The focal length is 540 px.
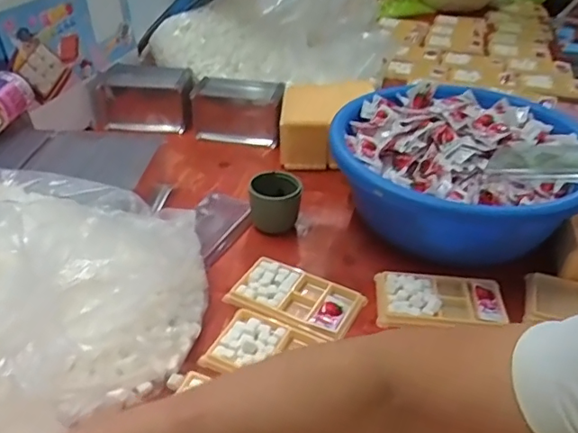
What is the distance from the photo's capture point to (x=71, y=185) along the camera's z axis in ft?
1.98

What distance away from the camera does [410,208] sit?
0.56m

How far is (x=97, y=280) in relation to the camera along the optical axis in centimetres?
47.5

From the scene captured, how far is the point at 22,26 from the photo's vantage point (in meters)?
0.74

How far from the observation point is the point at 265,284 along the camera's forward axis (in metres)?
0.59

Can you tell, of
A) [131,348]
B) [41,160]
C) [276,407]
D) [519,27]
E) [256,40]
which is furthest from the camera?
[519,27]

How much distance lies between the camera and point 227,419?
305 millimetres

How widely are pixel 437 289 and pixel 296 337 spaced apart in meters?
0.17

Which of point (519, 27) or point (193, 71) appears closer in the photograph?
point (193, 71)

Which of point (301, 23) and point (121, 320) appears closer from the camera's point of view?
point (121, 320)

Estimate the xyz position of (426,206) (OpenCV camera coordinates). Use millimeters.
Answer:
(141, -10, 554)

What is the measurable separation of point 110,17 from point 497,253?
0.77 m

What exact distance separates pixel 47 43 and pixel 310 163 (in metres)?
0.42

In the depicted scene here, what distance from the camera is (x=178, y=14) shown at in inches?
40.07

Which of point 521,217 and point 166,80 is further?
point 166,80

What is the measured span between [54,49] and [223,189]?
13.19 inches

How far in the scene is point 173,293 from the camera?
0.56m

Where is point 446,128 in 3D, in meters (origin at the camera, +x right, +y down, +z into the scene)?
(0.207, -0.116, 0.711)

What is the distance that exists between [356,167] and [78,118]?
1.711 feet

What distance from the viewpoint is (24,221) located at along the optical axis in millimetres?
465

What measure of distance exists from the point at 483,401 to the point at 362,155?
40.0 centimetres

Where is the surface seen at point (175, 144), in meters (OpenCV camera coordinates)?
(-0.187, -0.118, 0.882)

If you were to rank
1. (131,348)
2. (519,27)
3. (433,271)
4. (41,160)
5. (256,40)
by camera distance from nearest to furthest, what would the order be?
(131,348) < (433,271) < (41,160) < (256,40) < (519,27)
